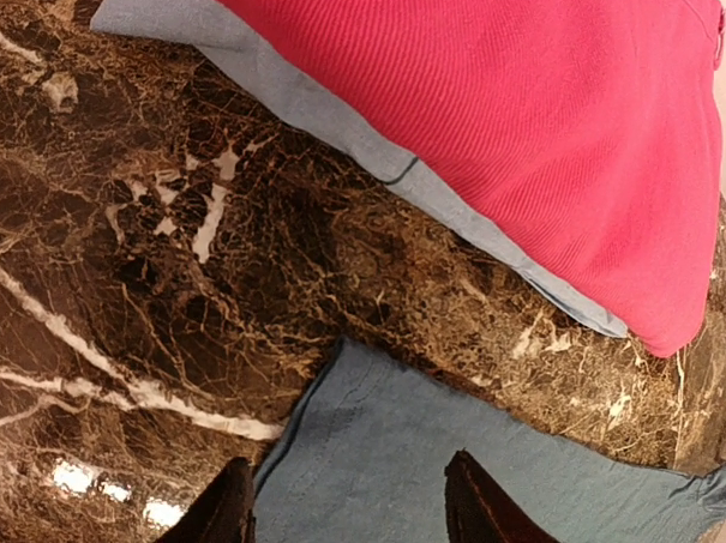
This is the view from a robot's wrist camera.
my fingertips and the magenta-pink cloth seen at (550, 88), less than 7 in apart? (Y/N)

Y.

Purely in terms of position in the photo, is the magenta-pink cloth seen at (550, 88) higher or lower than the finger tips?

Higher.

